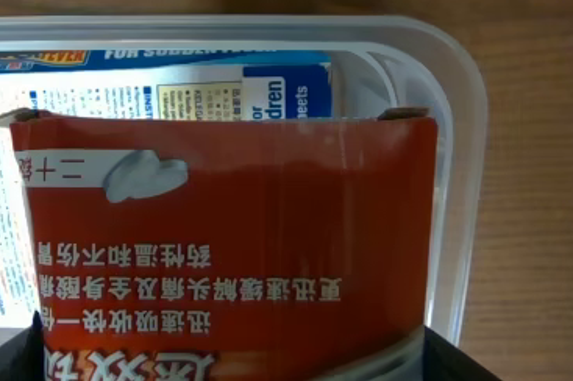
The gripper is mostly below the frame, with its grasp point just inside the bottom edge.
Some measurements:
1. Could you tell me the side and height adjustment to line the gripper up with the red packet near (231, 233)? Tell me briefly.
Adjust 0.001 m to the right and 0.032 m up.
